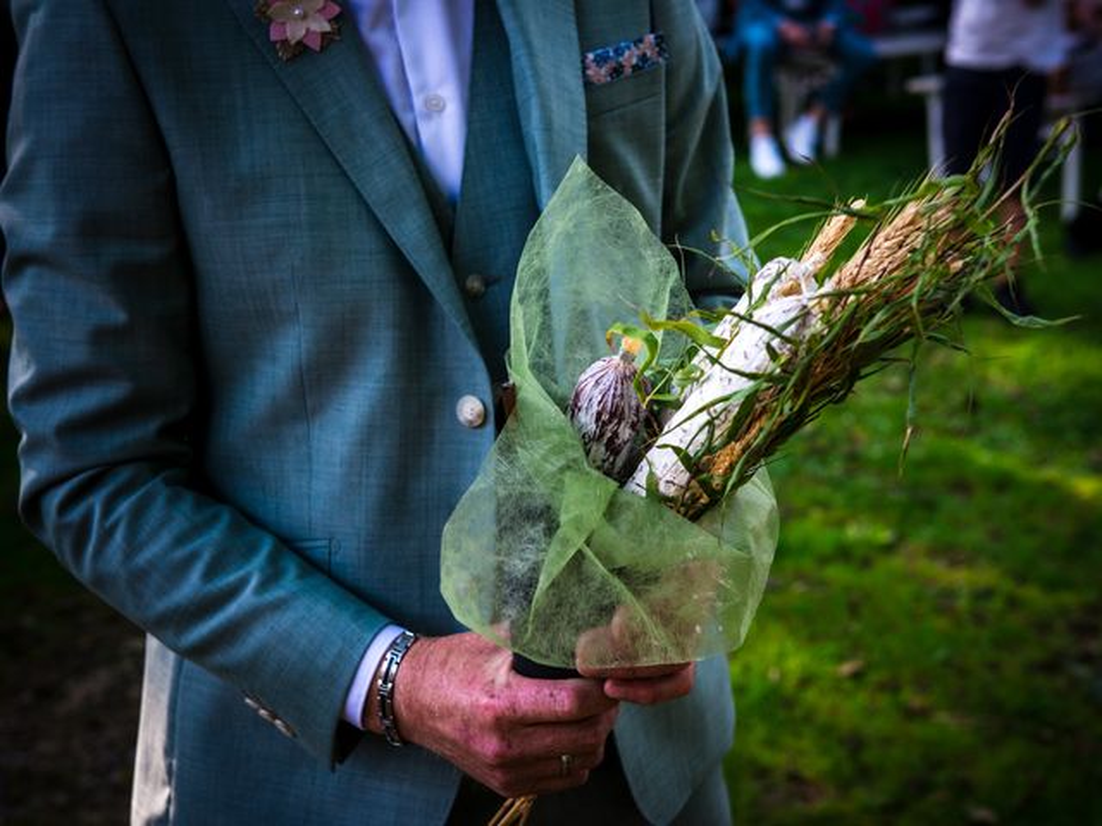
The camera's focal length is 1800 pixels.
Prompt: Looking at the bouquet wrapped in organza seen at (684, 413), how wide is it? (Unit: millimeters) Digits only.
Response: 229

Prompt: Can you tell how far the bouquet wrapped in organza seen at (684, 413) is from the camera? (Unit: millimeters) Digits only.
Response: 1081

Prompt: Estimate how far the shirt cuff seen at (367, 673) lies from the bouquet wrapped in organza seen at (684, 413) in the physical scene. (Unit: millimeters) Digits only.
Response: 303

